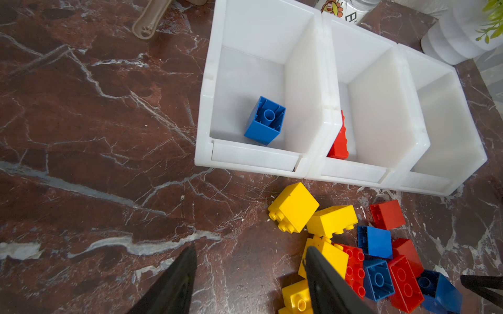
Compared with the red lego at (386, 212), which side edge of the frame is the yellow lego at (292, 208) farther from, right or left?
[A] right [B] left
-> A
After applying np.flipud to the image, which would appear higher, the yellow lego at (292, 208) or the blue lego at (264, 123)?
[A] the yellow lego [B] the blue lego
-> A
Sweeping a vertical line from the image's left edge toward its right, would it reach the blue lego at (264, 123) before the red lego at (386, 212)?
[A] no [B] yes
-> B
